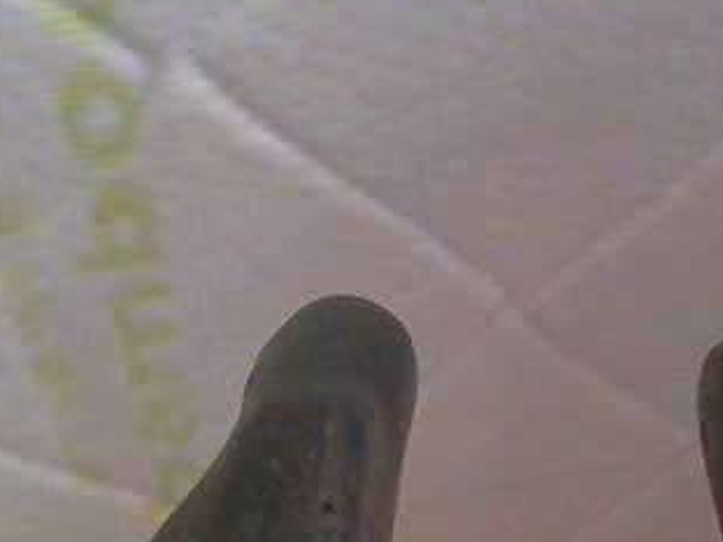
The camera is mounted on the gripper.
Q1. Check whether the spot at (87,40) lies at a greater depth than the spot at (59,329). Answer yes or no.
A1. No.

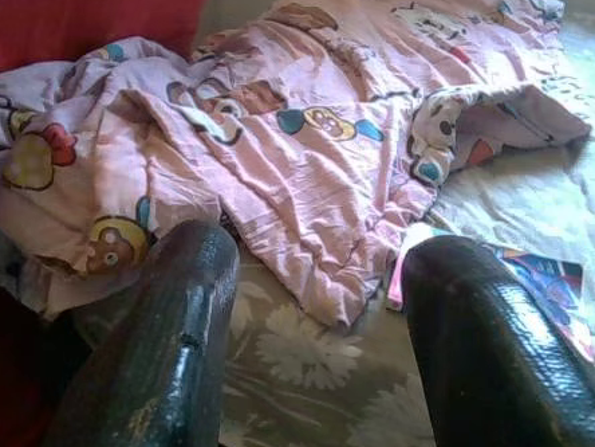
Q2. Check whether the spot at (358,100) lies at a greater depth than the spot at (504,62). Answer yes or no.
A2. No.

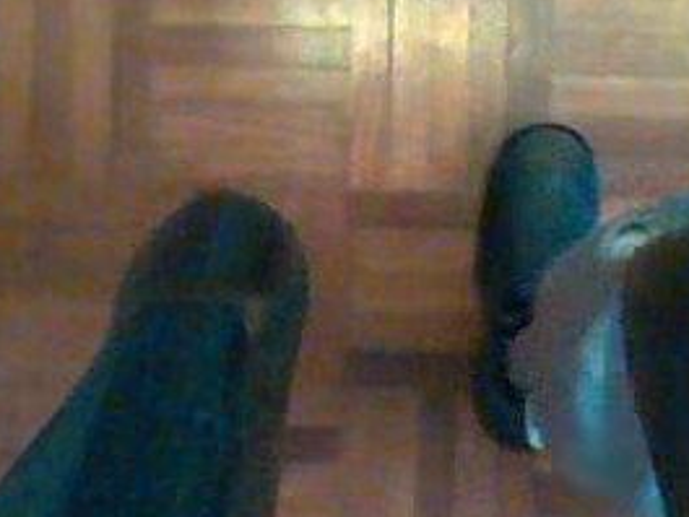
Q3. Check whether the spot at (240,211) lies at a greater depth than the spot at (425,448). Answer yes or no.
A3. No.

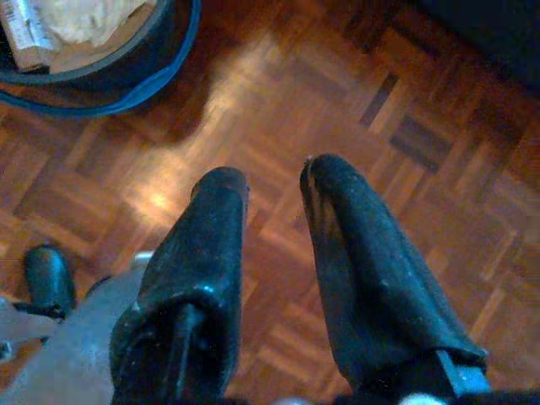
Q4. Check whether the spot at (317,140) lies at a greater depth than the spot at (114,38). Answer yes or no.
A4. Yes.

